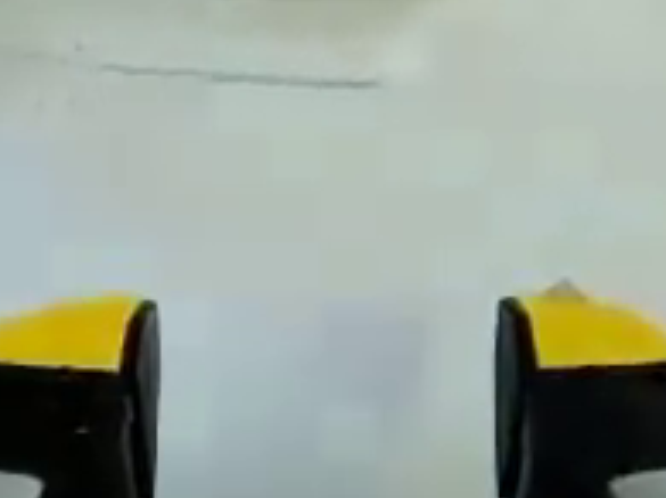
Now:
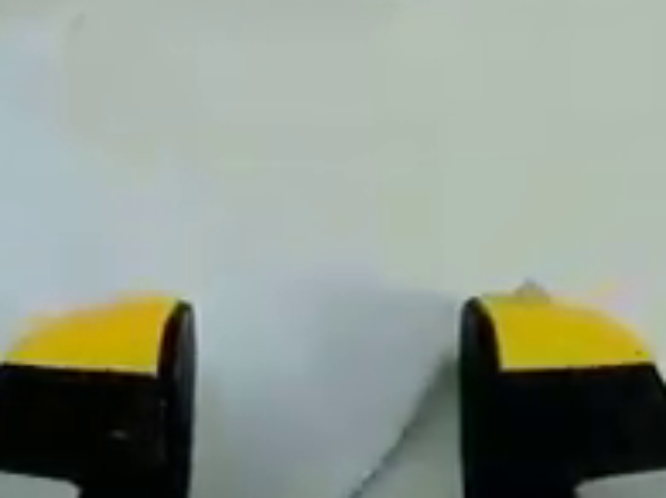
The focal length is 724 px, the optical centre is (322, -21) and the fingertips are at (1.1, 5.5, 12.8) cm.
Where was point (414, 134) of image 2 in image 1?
[381, 203]
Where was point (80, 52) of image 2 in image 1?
[62, 131]
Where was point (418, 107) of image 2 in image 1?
[384, 181]
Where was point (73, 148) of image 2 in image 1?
[65, 213]
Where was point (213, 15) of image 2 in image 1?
[191, 104]
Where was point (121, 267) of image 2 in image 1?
[98, 287]
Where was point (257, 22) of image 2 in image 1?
[233, 110]
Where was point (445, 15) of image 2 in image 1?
[414, 104]
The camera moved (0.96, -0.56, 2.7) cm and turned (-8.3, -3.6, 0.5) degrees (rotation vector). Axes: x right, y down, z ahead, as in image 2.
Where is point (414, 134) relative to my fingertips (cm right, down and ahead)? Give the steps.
Same point in image 1: (381, 203)
Lens distortion: too large to triangulate
Depth by eye: about 19.6 cm
Right of the camera = (x - centre x) * depth / focal length = (414 - 322) * 19.6 / 724 = 2.5 cm
Down from the camera = (y - centre y) * depth / focal length = (134 - (-21)) * 19.6 / 724 = 4.2 cm
Offset = (right, down, depth) - fingertips = (2.5, 4.2, 19.6) - (1.1, 5.5, 12.8) = (1.4, -1.3, 6.8) cm
Would the fingertips close on that exact spot? no
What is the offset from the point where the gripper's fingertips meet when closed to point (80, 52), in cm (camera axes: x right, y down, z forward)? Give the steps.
Same point in image 1: (62, 131)
Lens distortion: too large to triangulate
Depth by eye: about 29.3 cm
Right of the camera: about -10.3 cm
Down from the camera: about 3.1 cm
Offset = (right, down, depth) - fingertips = (-10.3, 3.1, 29.3) - (1.1, 5.5, 12.8) = (-11.4, -2.4, 16.5) cm
Would the fingertips close on that exact spot? no
